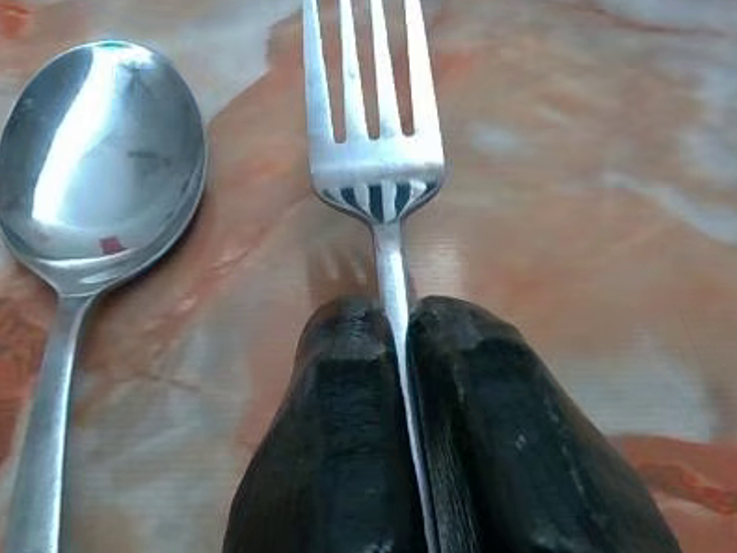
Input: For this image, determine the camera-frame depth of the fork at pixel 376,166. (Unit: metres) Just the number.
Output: 0.132
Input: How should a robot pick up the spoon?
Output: Grip it by its slim handle and keep clear of the bowl.
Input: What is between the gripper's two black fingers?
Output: The handle of a metal fork
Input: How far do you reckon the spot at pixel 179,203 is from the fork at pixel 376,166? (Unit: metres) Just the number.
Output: 0.038
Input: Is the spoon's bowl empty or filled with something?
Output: The spoon's bowl is empty.
